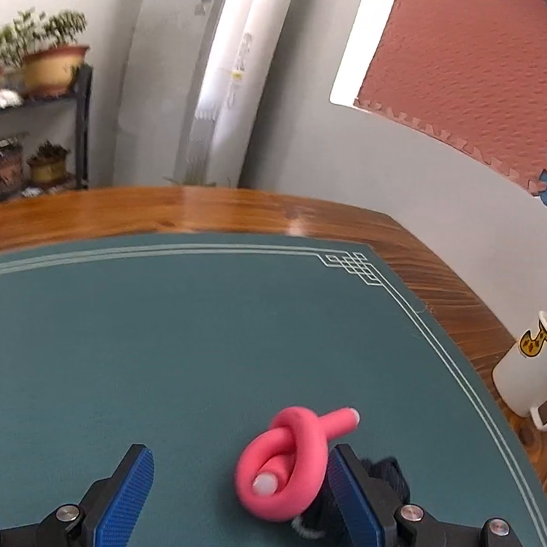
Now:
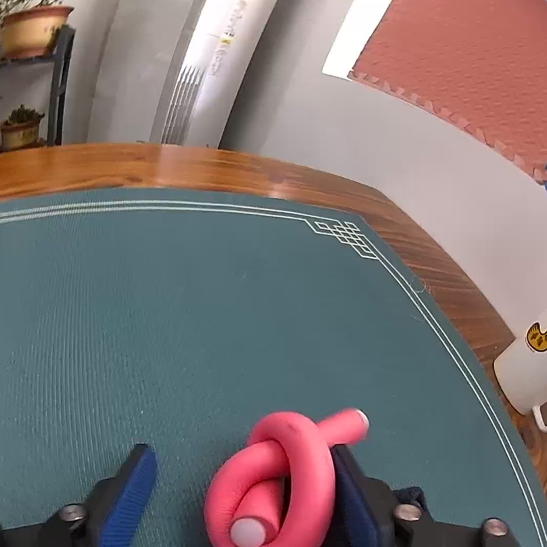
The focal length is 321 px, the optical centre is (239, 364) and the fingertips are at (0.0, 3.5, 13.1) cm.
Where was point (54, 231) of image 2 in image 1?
[85, 274]
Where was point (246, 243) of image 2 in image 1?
[265, 280]
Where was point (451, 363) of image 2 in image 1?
[448, 374]
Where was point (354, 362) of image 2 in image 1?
[357, 375]
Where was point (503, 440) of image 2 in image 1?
[497, 439]
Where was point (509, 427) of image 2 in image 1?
[504, 428]
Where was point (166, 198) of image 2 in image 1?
[191, 242]
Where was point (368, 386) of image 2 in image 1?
[370, 394]
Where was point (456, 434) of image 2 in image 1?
[448, 434]
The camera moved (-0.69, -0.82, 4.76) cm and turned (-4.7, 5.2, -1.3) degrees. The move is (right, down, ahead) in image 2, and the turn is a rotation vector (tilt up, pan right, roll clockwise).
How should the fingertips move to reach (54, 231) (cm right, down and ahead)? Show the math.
Match in image 1: (85, 274)
Lens distortion: too large to triangulate
Estimated depth ≈ 19.6 cm
Right of the camera ≈ -13.9 cm
Down from the camera ≈ -10.0 cm
Offset = (right, down, depth) - fingertips = (-13.9, -10.0, 19.6) - (0.0, 3.5, 13.1) = (-13.9, -13.5, 6.5) cm
Between the fingers? no
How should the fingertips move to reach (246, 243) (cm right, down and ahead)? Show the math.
Match in image 1: (265, 280)
Lens distortion: small
With the camera's turn undone = (265, 280) rotated by (4.7, -5.2, 1.3) degrees = (238, 252)
Parallax in y = 252 - 243 = 9 px, too small to triangulate
Estimated depth ≈ 24.7 cm
Right of the camera ≈ 0.6 cm
Down from the camera ≈ -9.8 cm
Offset = (right, down, depth) - fingertips = (0.6, -9.8, 24.7) - (0.0, 3.5, 13.1) = (0.6, -13.3, 11.6) cm
Between the fingers? no
